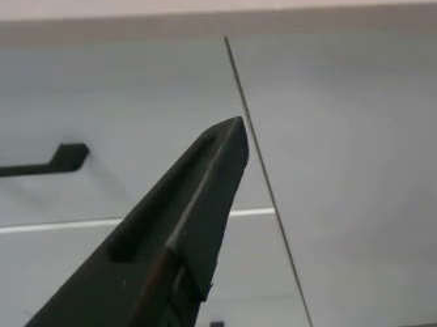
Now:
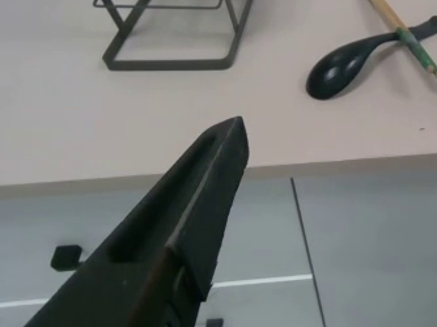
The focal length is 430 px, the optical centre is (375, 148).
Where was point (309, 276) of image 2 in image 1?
[271, 210]
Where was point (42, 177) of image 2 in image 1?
out of view
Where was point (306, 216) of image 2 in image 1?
[255, 112]
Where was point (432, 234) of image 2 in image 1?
[412, 150]
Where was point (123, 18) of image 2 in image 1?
out of view
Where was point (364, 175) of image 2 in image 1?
[319, 44]
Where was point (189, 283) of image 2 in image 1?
on the gripper
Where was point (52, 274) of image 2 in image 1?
out of view
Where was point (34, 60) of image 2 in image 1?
out of view
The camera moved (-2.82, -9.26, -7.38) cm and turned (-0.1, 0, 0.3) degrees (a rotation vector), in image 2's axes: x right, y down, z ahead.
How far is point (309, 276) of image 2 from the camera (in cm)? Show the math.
Match in image 1: (271, 210)
Lens distortion: small
Without the rotation = (271, 210) rotated by (0.1, 0, -0.3) degrees = (271, 210)
Parallax in y = 210 − 276 = -66 px
Pixels from centre = 210 − 148 = 62 px
Depth = (focal length × move down − pixels from centre × move ahead) ÷ parallax = (430 × (-9.26) − 62 × (-7.38)) ÷ (-66) = (-3981.8 − (-457.56)) ÷ (-66) = -3524.24 ÷ (-66) = 53.4 cm
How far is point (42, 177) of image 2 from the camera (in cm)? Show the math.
Match in image 1: out of view, so can't triangulate
Depth ≈ 31.5 cm
